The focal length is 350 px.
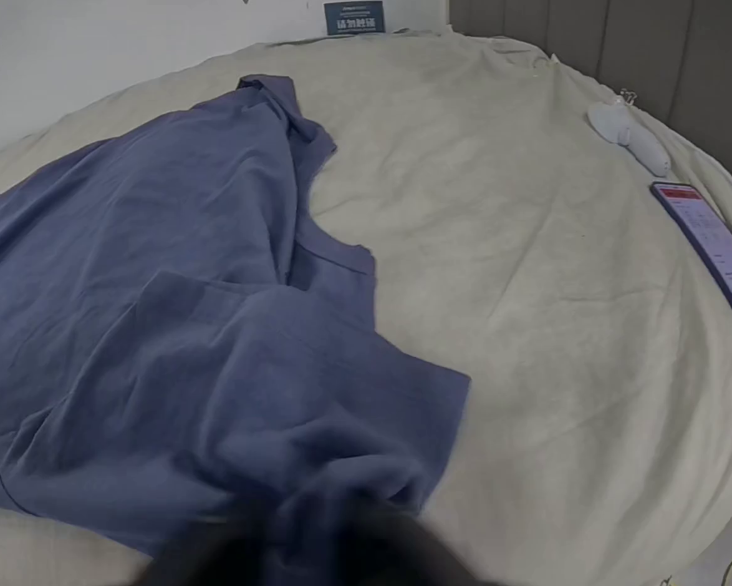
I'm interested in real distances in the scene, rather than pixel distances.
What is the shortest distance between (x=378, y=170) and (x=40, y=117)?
1.283 metres

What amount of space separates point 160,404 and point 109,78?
3.918 ft

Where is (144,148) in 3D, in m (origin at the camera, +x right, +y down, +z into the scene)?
(-0.209, -0.152, 0.288)

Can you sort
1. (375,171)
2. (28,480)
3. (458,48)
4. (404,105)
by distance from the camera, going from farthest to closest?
(458,48) → (404,105) → (375,171) → (28,480)

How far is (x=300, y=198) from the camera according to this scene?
250mm

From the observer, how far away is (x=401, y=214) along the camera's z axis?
0.239 m

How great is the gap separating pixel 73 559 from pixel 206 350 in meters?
0.136

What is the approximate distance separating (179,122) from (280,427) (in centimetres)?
33.4

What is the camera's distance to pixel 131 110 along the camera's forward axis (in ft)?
1.637

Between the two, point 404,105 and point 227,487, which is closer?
point 227,487

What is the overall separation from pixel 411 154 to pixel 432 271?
142mm

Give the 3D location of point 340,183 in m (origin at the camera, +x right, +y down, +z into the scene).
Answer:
(-0.017, -0.084, 0.265)

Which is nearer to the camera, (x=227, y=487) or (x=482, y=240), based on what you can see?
(x=227, y=487)

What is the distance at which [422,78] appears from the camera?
437 mm

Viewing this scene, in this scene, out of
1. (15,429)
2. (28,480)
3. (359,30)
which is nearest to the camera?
(28,480)

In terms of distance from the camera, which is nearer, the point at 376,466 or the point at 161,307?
the point at 376,466

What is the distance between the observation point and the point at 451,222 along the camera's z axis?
0.234 meters

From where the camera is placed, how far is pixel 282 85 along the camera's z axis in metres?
0.339

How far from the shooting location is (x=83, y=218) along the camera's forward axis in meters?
0.243

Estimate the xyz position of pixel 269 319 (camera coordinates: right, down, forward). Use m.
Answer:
(-0.044, 0.012, 0.156)

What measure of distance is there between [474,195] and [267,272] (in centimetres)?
16.4

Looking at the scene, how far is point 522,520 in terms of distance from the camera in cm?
11.7

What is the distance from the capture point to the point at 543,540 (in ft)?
0.364
